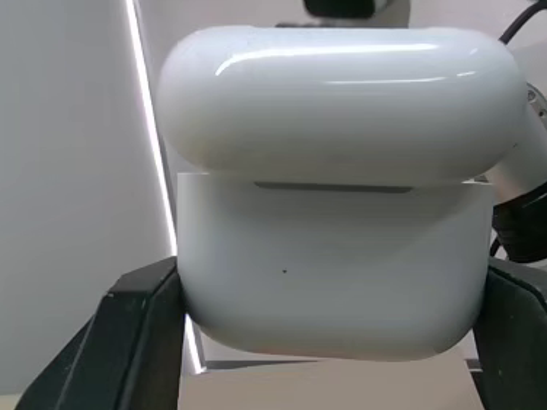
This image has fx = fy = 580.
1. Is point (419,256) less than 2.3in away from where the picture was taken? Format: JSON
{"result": false}
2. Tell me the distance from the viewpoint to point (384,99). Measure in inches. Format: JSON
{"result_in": 2.9}
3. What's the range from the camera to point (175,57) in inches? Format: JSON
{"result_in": 3.1}
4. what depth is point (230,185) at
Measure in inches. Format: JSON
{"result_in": 3.4}
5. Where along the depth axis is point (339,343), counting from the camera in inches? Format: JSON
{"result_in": 3.5}
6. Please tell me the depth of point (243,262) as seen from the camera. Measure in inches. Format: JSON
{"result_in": 3.5}
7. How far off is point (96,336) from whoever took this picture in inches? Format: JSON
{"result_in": 2.8}
